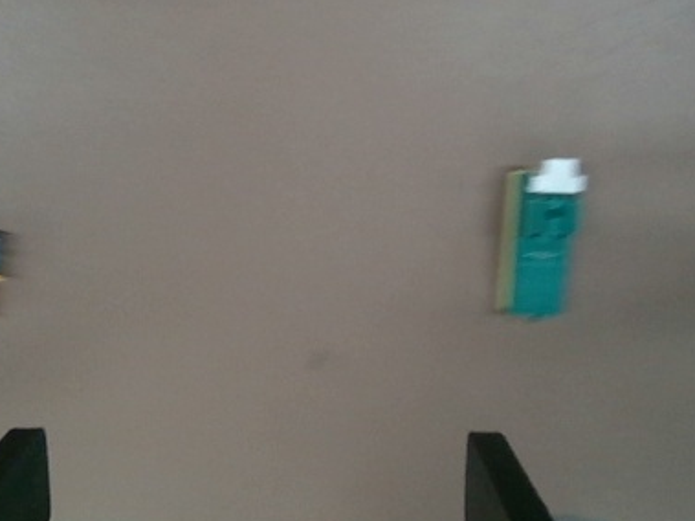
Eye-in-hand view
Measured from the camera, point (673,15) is 61 cm away.
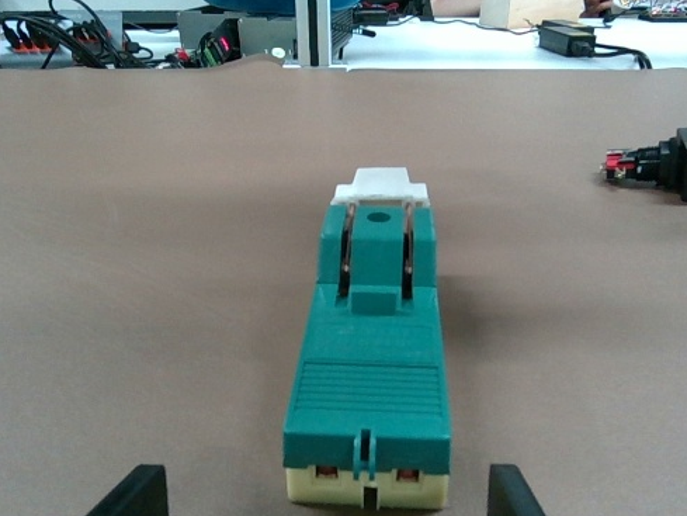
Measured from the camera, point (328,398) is 15 cm away.
